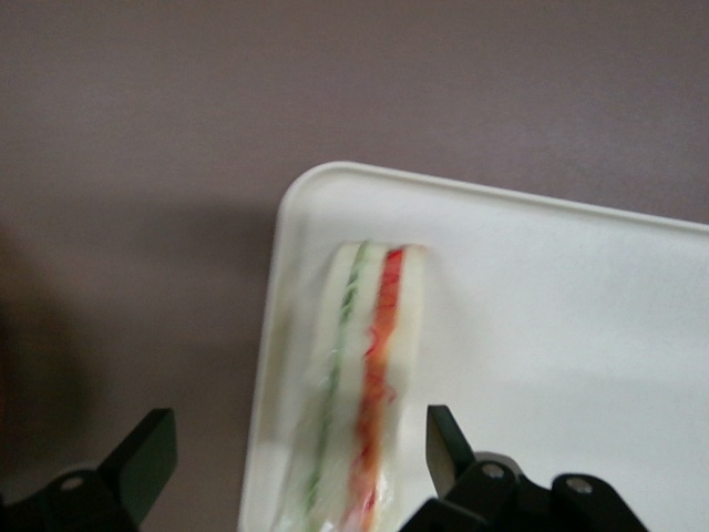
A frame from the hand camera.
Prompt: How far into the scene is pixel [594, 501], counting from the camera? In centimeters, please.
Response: The camera's distance to pixel [594, 501] comes out to 9.3 cm.

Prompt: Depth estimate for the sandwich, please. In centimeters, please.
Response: The camera sees the sandwich at a depth of 20.7 cm.

